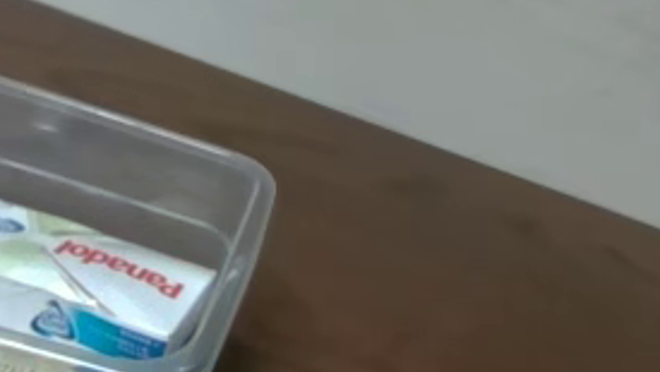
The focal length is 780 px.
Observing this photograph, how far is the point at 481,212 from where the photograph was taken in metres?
0.544

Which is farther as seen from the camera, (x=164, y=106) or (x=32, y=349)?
(x=164, y=106)

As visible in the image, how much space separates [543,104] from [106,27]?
1.155ft

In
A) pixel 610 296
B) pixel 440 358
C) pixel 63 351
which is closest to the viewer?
pixel 63 351

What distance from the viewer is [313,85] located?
0.626 meters

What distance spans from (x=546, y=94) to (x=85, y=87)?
330mm

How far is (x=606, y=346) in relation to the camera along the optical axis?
17.50 inches

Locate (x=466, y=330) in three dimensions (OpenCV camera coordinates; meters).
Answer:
(0.076, 0.079, 0.421)

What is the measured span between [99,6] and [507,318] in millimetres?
410

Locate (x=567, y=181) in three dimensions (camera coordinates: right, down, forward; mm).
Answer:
(193, -4, 613)

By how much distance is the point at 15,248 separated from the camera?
0.292m

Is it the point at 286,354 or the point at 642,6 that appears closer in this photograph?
the point at 286,354

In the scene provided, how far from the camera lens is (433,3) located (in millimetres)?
577

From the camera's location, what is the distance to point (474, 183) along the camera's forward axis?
58.0 centimetres

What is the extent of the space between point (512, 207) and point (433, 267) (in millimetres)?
130

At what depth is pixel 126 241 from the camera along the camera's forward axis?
0.335 m

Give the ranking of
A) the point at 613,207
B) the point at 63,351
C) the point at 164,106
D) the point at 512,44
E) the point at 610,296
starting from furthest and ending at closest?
the point at 613,207
the point at 512,44
the point at 164,106
the point at 610,296
the point at 63,351

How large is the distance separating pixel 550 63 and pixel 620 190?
4.75 inches

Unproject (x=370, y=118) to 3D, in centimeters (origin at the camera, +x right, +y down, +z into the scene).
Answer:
(3.5, -5.3, 62.7)

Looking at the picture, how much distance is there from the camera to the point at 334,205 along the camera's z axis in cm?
49.7

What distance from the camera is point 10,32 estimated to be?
0.569 m

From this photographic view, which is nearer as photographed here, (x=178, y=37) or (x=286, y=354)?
(x=286, y=354)

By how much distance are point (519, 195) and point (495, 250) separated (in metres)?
0.096
